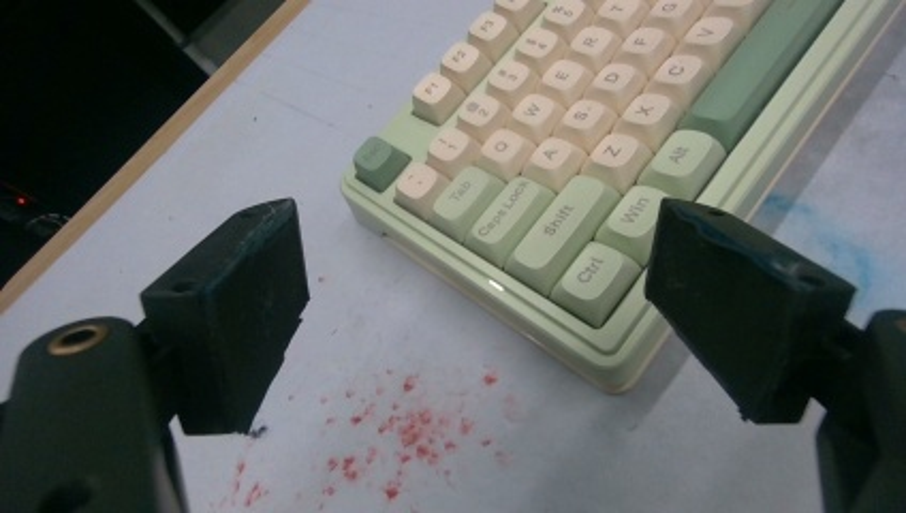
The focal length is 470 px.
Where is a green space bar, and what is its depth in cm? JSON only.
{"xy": [727, 105], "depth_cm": 14.4}
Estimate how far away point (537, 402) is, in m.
0.15
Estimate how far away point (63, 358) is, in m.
0.06
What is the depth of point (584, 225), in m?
0.14
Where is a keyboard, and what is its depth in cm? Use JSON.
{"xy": [599, 105], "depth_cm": 16.3}
